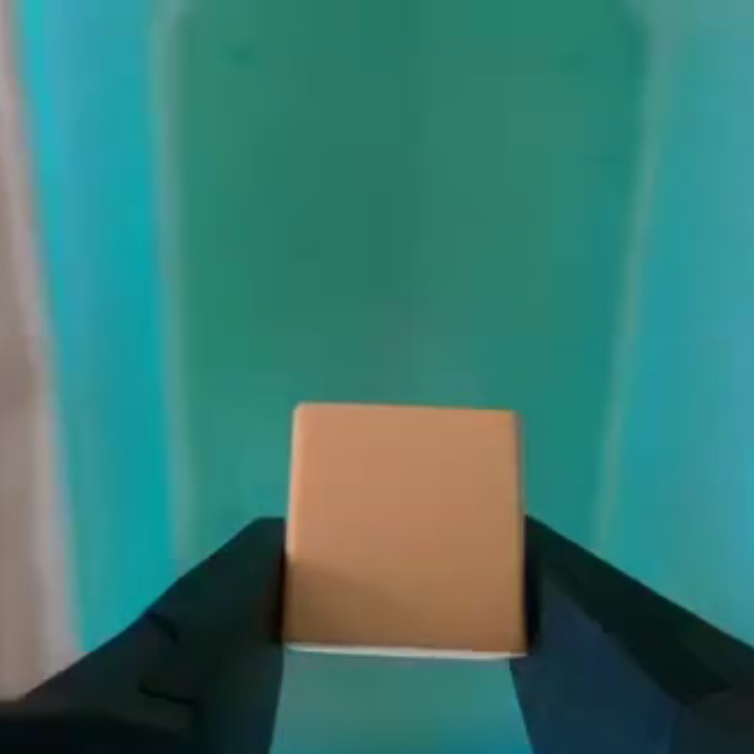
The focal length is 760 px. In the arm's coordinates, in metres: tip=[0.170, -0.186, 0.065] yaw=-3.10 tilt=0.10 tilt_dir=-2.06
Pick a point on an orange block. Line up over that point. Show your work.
Orange block: at (408, 524)
Where the gripper would land: (398, 557)
Offset right in the picture ≈ -0.001 m
Offset up in the picture ≈ 0.010 m
Picture right, in the arm's axes = (cos(yaw), sin(yaw)) = (cos(-3.10), sin(-3.10)) = (-0.999, -0.042)
Picture up, in the arm's axes = (-sin(yaw), cos(yaw)) = (0.042, -0.999)
Move = offset right × picture right + offset up × picture up = -0.001 × (-0.999, -0.042) + 0.010 × (0.042, -0.999) = (0.001, -0.010) m
Target = tip + move = (0.170, -0.186) + (0.001, -0.010) = (0.171, -0.196) m
Length of the move = √(0.001² + (-0.010)²) = 0.010 m
Lined up to begin with (within 0.02 m)? 0.010 < 0.02, so yes
